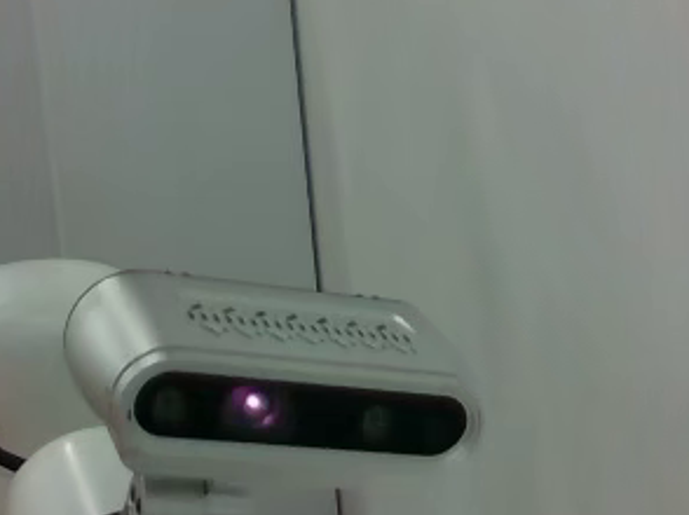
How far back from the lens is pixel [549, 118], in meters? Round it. 1.32 m
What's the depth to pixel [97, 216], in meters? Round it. 2.00 m
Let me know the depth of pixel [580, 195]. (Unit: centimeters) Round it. 127 cm
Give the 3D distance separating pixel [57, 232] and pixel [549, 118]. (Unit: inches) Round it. 36 in
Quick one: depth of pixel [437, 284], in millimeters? 1612 mm
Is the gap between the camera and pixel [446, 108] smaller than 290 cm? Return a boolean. True
